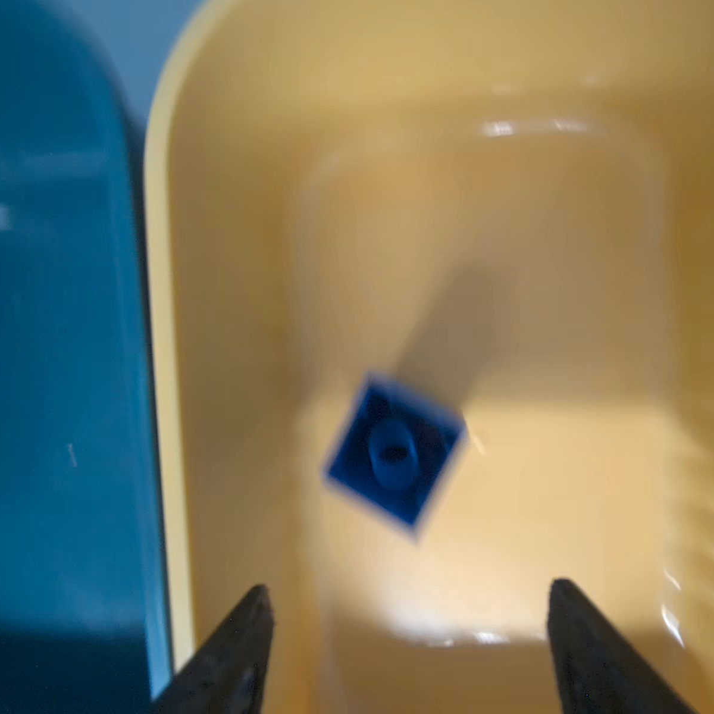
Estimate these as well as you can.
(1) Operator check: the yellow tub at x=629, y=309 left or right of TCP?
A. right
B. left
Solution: A.
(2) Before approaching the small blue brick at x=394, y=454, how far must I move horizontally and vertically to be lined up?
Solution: left 0.2cm / up 1.6cm
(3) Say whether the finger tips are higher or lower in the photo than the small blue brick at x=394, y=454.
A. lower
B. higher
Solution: A.
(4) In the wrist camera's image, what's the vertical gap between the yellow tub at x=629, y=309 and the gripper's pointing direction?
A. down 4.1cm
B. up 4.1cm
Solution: B.
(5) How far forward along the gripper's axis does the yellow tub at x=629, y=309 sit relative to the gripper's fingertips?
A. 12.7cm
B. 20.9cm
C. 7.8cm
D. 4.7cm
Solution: C.
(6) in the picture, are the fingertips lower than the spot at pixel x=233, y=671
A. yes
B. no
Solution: B.
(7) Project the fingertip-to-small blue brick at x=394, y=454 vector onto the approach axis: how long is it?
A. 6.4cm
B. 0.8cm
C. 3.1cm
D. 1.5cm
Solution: C.
